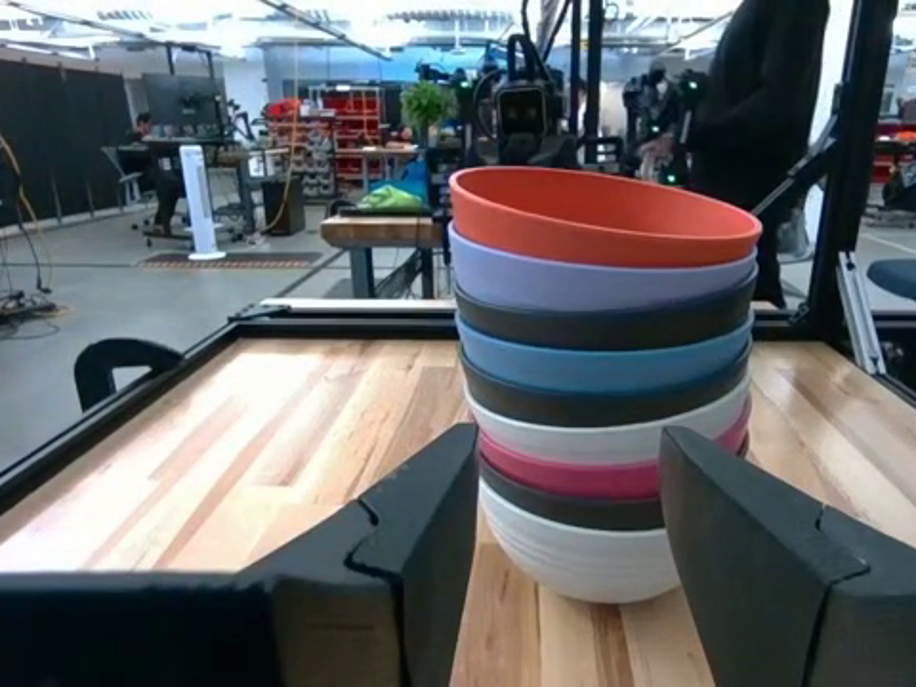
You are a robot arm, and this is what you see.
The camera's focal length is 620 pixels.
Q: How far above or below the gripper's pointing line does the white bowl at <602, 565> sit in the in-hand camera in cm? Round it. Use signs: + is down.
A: 13
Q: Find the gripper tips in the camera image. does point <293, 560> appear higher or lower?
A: lower
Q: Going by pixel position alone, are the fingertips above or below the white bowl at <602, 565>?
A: above
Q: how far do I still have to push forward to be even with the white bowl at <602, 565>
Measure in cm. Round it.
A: 14
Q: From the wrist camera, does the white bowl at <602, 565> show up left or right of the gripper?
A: right
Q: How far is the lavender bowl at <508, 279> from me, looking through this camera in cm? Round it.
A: 25
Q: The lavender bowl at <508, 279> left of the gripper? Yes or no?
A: yes
